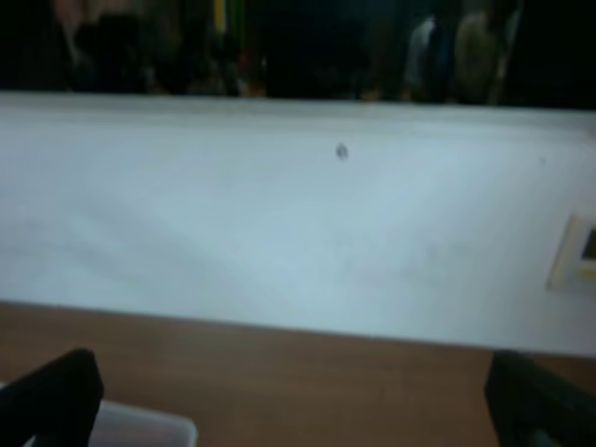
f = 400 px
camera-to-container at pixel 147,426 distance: 44.4 centimeters
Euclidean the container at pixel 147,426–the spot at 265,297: 29.8 centimeters
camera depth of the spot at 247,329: 71.9 centimeters
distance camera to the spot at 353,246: 64.0 centimeters
